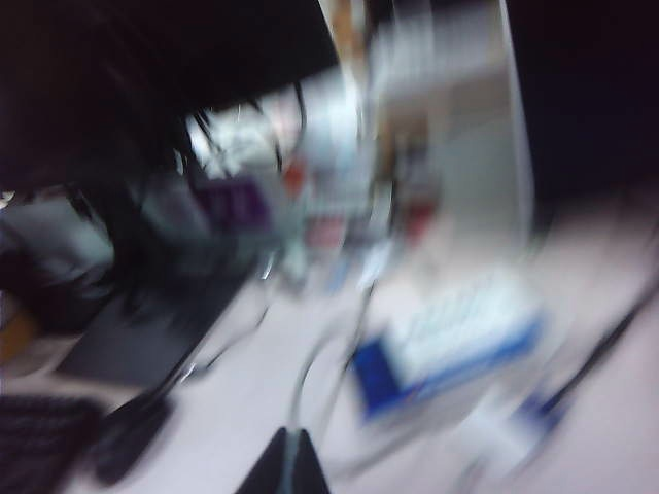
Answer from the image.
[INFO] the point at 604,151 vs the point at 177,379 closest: The point at 604,151.
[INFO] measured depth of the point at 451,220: 57 centimeters.
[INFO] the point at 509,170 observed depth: 51 centimeters.
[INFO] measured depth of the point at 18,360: 72 centimeters.
